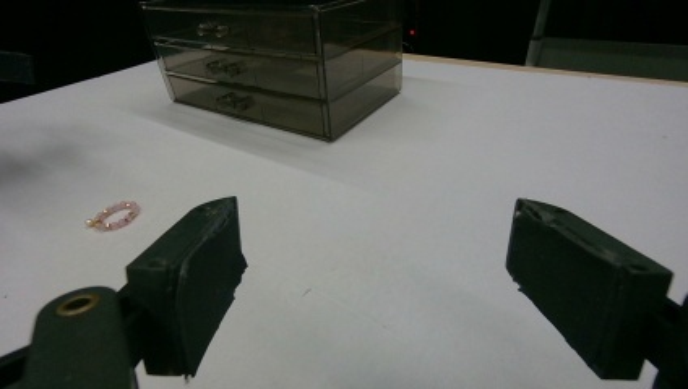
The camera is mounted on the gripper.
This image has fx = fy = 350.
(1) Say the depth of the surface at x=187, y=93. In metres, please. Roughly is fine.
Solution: About 0.39 m.
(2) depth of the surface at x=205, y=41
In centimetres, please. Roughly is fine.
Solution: I'd say 33 cm.
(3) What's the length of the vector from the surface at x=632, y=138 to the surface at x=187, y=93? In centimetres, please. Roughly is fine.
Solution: 42 cm or so.
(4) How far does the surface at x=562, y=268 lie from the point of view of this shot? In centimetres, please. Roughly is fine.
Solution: 7 cm.
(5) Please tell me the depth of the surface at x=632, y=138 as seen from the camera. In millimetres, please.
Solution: It's 271 mm away.
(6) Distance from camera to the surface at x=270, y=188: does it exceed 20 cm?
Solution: yes
